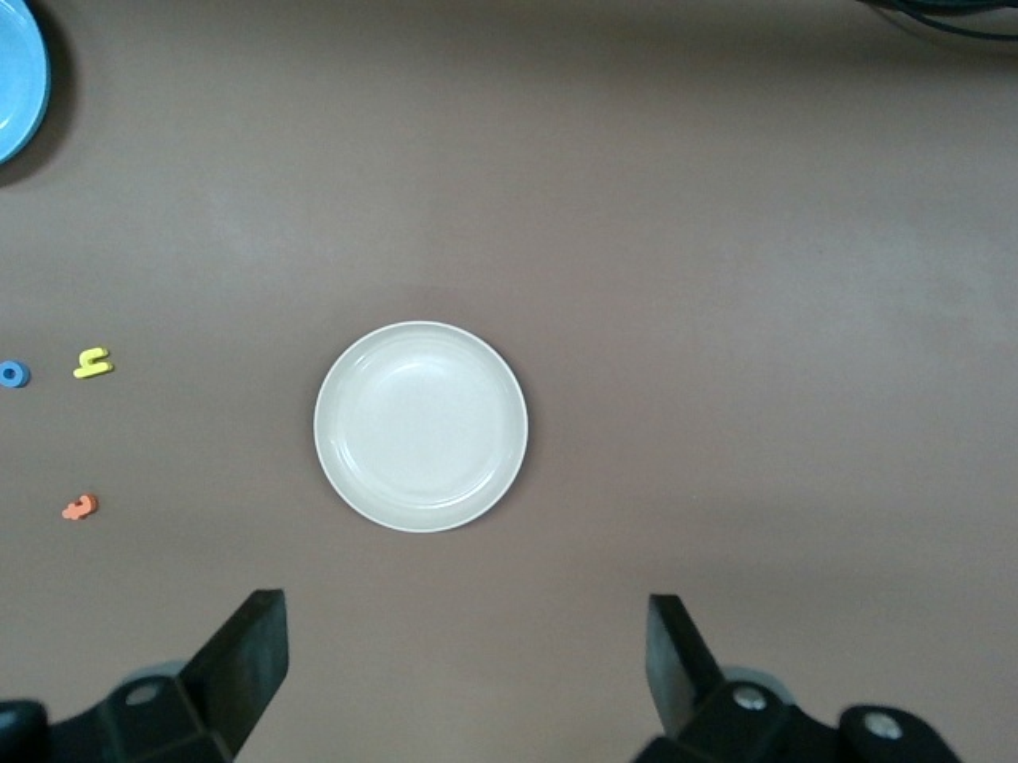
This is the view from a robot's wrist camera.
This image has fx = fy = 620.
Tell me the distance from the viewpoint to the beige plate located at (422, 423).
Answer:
about 595 millimeters
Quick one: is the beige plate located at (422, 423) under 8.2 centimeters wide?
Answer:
no
